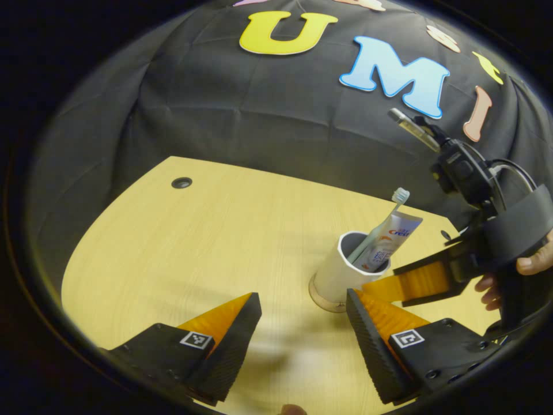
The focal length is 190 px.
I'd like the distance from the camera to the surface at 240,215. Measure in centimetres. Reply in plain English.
Roughly 45.2 cm.
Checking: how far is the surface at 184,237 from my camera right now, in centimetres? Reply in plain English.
36.1 cm from the camera.
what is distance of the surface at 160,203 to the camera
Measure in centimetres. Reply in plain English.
It's roughly 43.5 cm from the lens.
